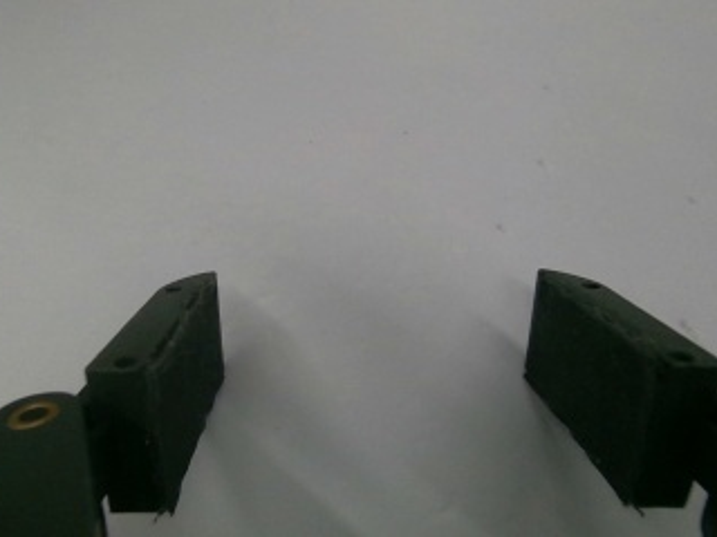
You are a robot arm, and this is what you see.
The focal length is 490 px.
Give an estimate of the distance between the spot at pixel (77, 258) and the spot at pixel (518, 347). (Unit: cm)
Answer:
It comes to 10.5 cm.
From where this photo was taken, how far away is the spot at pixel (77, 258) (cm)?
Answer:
Somewhere near 11.3 cm.
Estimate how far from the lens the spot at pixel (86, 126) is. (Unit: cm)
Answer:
That's 13.5 cm.
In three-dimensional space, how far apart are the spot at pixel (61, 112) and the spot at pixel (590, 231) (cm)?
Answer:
It comes to 15.0 cm.
